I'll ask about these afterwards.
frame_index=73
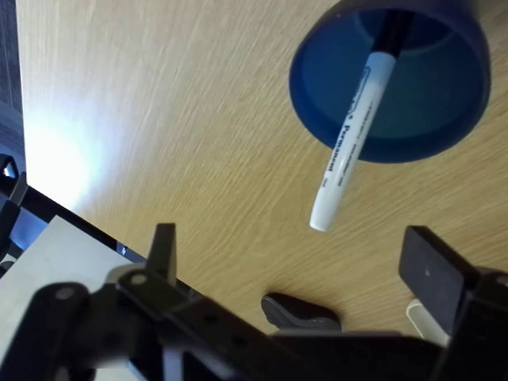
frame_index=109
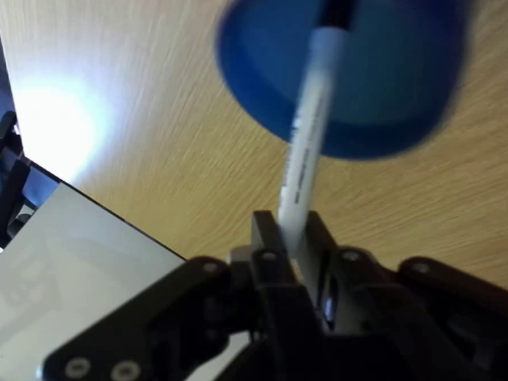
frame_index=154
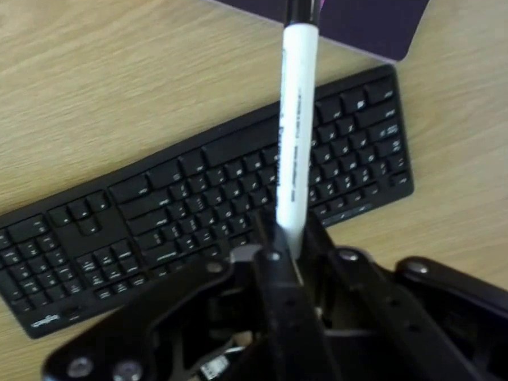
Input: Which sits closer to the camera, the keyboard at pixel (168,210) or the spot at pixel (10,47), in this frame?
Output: the spot at pixel (10,47)
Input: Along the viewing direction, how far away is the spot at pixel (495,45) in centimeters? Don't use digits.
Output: forty-three centimetres
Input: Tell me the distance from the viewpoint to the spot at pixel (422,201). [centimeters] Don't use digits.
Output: forty-eight centimetres
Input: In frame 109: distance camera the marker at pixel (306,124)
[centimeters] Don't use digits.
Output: fourteen centimetres
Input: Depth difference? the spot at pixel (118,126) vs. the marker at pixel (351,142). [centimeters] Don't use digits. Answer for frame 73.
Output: nineteen centimetres
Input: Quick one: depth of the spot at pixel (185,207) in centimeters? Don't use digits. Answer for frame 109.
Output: forty-four centimetres
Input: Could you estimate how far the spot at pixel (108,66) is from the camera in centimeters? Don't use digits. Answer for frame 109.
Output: thirty centimetres
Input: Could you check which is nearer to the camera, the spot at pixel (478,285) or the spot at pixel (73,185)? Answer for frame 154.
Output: the spot at pixel (478,285)
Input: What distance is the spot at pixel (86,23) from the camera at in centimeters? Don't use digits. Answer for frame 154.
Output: thirty-three centimetres
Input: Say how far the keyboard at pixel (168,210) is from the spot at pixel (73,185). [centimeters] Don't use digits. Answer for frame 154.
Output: nine centimetres
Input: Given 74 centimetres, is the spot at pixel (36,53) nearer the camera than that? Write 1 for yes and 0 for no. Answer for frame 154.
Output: 1
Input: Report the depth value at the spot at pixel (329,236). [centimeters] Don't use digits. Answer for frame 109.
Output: fifteen centimetres
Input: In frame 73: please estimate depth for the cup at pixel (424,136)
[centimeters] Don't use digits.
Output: twenty centimetres
